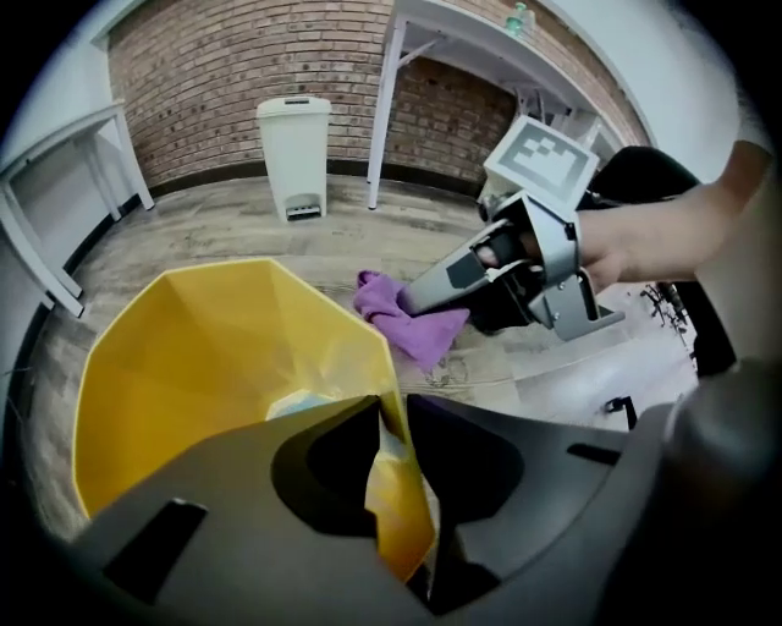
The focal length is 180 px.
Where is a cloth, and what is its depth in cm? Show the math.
Pixel: (405, 319)
Opposite edges: (353, 301), (452, 343)
Apparent span = √((452 - 353)² + (343 - 301)²) = 108 px
Real span ≈ 9.3 cm
Depth = focal length × real span / apparent span = 180 × 9.3 / 108 = 15.5 cm
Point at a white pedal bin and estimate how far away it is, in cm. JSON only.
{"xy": [293, 154], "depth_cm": 40.6}
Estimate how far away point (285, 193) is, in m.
0.498
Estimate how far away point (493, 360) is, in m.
0.422
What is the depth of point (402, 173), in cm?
98.6
